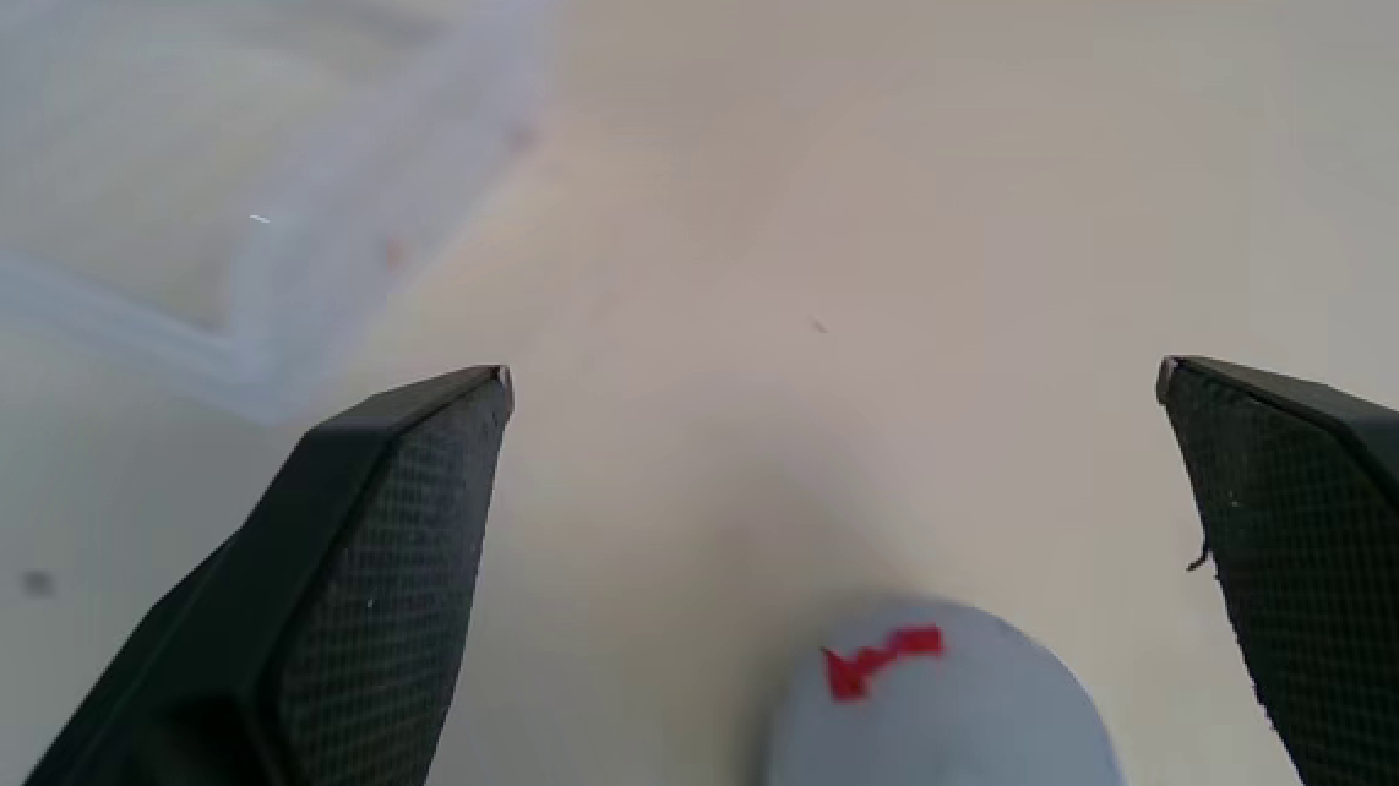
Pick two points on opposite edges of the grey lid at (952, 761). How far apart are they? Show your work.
True span ≈ 4.9 cm
Edge pixels: (765, 761), (1116, 761)
Span in the image = 1116 − 765 = 351 px
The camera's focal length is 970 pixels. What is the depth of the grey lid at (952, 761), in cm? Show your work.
Distance = focal length × true span / span in the image = 970 × 4.9 / 351 = 13.5 cm
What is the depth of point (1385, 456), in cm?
7.2
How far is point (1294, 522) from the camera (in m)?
0.079
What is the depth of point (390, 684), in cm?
7.1
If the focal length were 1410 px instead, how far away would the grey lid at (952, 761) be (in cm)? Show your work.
Distance = focal length × true span / span in the image = 1410 × 4.9 / 351 = 19.7 cm
